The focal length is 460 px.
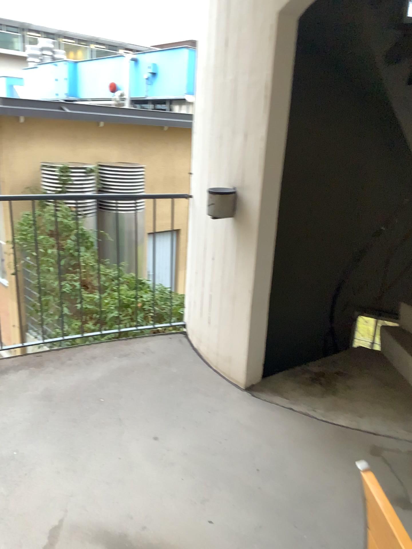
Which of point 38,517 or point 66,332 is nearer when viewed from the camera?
point 38,517

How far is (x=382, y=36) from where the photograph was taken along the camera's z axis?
3.42 m

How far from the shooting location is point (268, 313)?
4793 mm

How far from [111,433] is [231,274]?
1.06 metres

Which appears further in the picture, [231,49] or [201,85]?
[201,85]

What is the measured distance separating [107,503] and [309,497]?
2.74 ft

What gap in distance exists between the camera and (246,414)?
248 centimetres

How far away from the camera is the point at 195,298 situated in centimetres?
306

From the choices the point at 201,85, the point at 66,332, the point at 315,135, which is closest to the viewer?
the point at 201,85

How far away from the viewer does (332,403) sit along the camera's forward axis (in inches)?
104

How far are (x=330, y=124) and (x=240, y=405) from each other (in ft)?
10.3

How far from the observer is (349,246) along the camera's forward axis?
4.86m

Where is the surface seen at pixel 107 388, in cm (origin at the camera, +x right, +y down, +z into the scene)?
(-56, 69, 261)

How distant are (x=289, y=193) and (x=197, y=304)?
7.11 feet

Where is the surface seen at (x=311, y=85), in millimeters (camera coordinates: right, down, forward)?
(1013, -1747, 4359)

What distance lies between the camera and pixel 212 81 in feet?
8.48

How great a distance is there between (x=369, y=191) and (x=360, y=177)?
0.16 metres

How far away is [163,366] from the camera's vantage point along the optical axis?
2.89m

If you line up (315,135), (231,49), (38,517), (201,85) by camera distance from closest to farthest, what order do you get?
(38,517) → (231,49) → (201,85) → (315,135)

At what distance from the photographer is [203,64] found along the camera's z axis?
8.91 ft

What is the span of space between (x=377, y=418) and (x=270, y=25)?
2.10 metres

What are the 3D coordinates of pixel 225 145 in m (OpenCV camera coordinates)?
(0.11, -0.68, 2.52)

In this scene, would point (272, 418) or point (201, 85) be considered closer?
point (272, 418)
